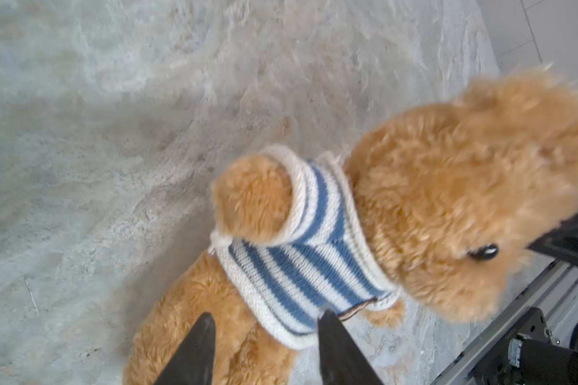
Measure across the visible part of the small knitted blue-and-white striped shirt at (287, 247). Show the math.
Real size: about 8.3 cm
Endpoints: (229, 278), (356, 213)
Size in pixels = sqrt((356 - 229)^2 + (278 - 213)^2) = 143 px
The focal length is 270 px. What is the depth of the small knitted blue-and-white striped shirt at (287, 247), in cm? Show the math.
Distance = focal length * real size / size in pixels = 270 * 8.3 / 143 = 15.7 cm
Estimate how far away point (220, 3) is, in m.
0.29
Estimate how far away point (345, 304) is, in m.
0.17
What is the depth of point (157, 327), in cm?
16.7
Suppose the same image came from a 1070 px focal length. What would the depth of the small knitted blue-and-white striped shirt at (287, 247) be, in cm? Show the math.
Distance = focal length * real size / size in pixels = 1070 * 8.3 / 143 = 62.1 cm
